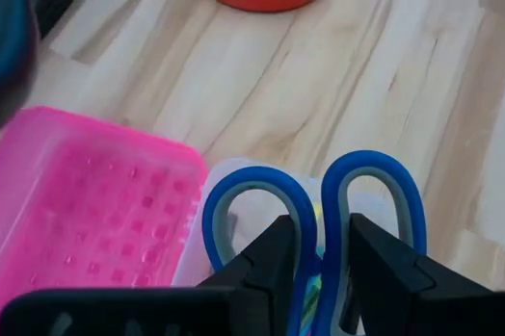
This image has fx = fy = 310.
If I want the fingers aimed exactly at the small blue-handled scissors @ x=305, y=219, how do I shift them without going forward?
0.6 cm left / 0.6 cm up.
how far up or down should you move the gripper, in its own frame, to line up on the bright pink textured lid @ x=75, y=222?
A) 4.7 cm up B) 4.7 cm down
B
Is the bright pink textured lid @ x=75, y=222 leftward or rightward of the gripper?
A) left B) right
A
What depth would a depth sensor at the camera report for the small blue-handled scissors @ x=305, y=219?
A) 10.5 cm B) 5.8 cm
A
